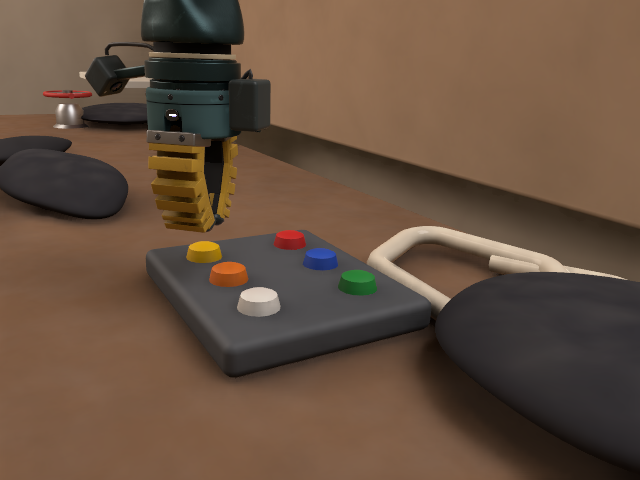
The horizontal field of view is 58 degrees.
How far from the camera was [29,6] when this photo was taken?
2.489 meters

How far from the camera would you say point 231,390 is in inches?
14.99

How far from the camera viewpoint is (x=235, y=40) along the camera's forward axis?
40.8 cm

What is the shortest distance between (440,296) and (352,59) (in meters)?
0.950

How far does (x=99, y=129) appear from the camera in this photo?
4.996 feet

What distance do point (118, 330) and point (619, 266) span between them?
1008 mm

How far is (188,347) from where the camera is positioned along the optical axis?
433 mm

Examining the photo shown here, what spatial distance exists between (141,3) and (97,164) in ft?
7.202

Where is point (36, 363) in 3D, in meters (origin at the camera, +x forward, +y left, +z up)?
(0.404, 0.199, -0.087)

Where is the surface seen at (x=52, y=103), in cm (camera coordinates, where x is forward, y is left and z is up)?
(264.0, 122.5, 62.5)

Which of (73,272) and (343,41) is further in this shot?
(343,41)

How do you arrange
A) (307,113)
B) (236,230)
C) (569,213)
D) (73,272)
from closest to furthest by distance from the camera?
1. (73,272)
2. (236,230)
3. (569,213)
4. (307,113)

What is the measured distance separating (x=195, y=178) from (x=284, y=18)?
4.188ft

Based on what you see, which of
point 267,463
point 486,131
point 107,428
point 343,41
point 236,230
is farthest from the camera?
point 343,41

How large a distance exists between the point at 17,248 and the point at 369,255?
38.5cm

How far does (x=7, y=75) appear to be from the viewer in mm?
2521

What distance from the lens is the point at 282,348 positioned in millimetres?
402

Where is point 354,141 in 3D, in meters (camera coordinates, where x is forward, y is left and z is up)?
(1.347, -0.081, 0.230)

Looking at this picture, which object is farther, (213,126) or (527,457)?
(213,126)

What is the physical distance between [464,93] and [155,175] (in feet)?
1.849

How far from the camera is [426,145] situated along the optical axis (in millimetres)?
1130

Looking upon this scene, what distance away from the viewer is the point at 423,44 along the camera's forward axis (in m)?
1.101
